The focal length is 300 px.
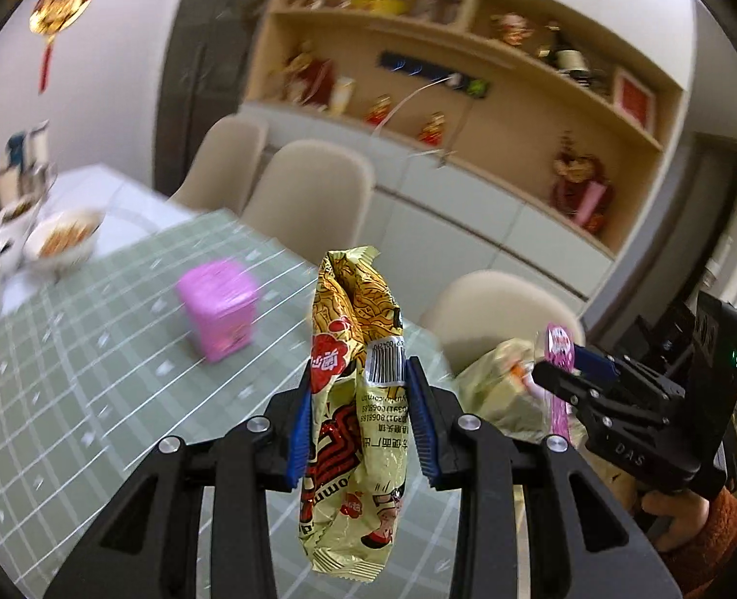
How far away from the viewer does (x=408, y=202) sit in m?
1.029

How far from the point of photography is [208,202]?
1132 millimetres

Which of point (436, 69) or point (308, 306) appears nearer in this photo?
point (308, 306)

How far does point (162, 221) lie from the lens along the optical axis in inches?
19.71

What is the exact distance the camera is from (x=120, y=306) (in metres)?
0.317

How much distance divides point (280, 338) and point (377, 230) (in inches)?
32.32

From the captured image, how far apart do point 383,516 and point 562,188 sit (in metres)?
1.310

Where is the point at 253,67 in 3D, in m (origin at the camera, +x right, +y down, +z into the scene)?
(-0.504, -1.031, 0.953)

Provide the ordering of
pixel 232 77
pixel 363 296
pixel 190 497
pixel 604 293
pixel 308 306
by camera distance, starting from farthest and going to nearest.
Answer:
1. pixel 604 293
2. pixel 232 77
3. pixel 308 306
4. pixel 363 296
5. pixel 190 497

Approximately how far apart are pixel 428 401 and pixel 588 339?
3106 millimetres

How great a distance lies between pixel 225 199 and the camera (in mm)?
1106

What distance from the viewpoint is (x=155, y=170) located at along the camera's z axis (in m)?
1.505

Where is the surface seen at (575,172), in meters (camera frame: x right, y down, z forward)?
(0.824, -0.500, 0.896)

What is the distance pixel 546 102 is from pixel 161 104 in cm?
208.9

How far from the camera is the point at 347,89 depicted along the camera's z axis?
3.609ft

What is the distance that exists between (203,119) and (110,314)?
140.4 cm

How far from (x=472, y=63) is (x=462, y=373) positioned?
1.191 m

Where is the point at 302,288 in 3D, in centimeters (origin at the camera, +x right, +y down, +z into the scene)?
(-10.7, -1.9, 47.6)

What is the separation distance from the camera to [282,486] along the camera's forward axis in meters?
0.061

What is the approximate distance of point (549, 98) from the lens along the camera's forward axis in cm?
83.4

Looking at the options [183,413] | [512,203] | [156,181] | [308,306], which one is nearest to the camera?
[183,413]

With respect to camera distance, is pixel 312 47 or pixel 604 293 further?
pixel 604 293

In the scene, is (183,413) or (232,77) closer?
(183,413)
